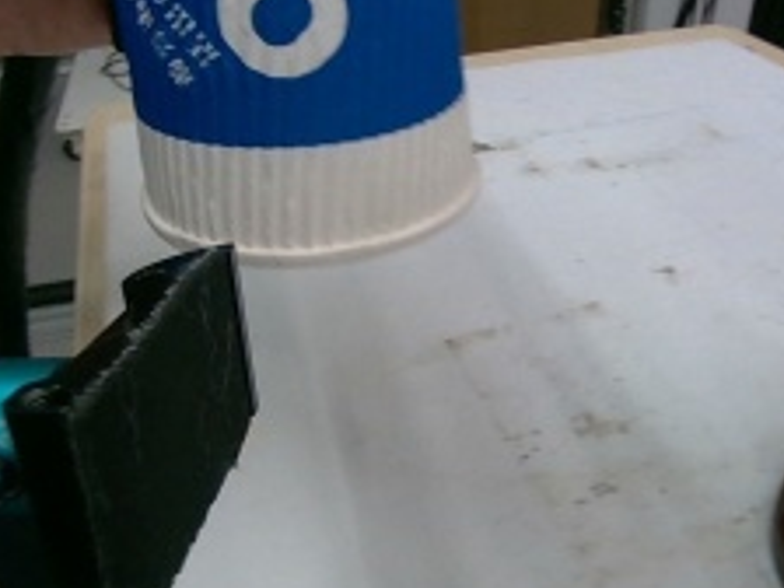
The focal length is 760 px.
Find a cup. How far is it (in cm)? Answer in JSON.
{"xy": [288, 22], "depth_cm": 13.1}
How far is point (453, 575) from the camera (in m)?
0.24
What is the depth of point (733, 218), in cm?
41.4
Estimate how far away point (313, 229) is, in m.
0.14
